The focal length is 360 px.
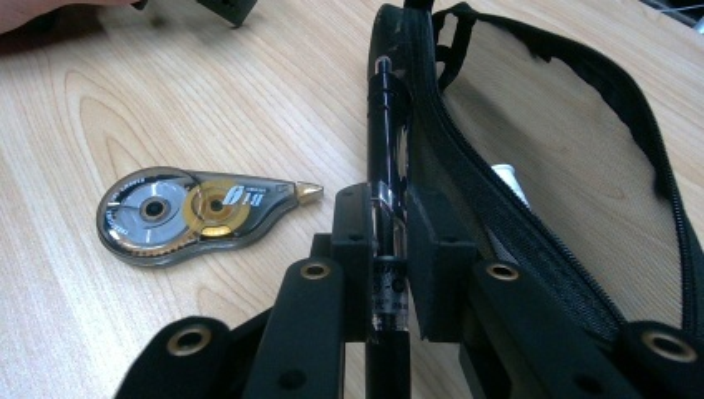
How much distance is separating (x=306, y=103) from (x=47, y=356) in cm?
17.8

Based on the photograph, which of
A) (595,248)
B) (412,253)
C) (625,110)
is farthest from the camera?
(595,248)

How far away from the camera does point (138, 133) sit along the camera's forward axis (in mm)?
205

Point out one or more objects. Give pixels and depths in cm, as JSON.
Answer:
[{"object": "black pen", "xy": [386, 157], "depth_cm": 12.6}]

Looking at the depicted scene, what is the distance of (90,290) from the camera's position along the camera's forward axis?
156 millimetres

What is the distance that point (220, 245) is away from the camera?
0.544ft

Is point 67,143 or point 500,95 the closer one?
point 67,143

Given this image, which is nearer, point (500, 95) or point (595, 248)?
point (595, 248)

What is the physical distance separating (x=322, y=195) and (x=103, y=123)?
5.29 inches

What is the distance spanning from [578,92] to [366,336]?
151 mm

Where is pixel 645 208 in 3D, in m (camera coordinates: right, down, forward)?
(0.176, 0.005, 0.214)

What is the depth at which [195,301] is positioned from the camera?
15.8 centimetres

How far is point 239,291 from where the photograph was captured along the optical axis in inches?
6.41

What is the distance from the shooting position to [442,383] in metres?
0.151

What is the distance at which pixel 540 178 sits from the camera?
8.60 inches

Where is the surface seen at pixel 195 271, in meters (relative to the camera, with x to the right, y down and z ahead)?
(-0.072, 0.033, 0.165)

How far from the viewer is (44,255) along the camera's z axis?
6.38 inches

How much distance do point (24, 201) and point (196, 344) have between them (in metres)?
0.178
